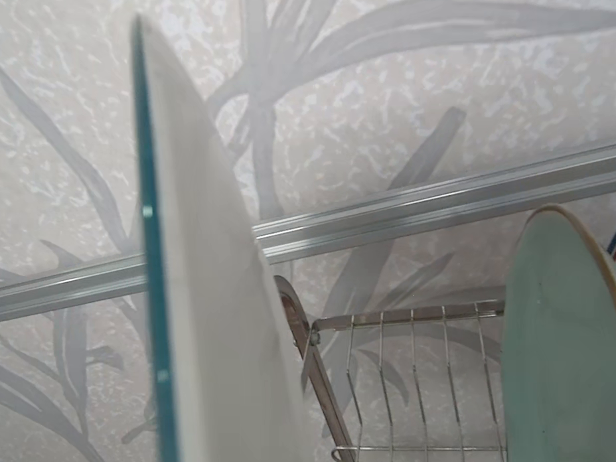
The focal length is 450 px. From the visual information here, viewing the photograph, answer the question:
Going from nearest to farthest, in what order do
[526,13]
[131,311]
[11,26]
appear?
1. [526,13]
2. [11,26]
3. [131,311]

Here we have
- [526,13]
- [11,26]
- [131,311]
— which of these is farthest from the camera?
[131,311]

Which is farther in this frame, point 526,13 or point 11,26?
point 11,26

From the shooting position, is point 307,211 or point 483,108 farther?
point 307,211

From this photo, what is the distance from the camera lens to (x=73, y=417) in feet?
1.946

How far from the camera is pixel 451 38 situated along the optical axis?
0.350 m

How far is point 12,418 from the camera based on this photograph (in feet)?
1.977

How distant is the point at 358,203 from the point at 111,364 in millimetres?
365

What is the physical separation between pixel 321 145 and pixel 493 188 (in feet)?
0.479

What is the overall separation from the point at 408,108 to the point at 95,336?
423 mm

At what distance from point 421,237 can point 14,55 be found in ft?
1.289

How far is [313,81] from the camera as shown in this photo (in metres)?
0.371

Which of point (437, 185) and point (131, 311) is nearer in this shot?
point (437, 185)

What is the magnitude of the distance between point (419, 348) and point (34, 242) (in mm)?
431

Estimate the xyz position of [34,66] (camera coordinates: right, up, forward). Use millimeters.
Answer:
(-238, 134, 377)

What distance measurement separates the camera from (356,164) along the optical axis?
40.2 centimetres

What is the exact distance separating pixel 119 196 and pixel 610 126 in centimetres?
43.4

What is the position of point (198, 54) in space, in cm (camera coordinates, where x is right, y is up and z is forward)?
(-9.1, 13.6, 36.6)

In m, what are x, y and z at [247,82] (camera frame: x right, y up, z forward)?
(-0.052, 0.116, 0.374)

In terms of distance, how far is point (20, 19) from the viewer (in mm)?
360

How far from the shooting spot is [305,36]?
1.163ft

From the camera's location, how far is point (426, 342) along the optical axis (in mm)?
496

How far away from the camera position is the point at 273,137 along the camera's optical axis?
39.5 centimetres
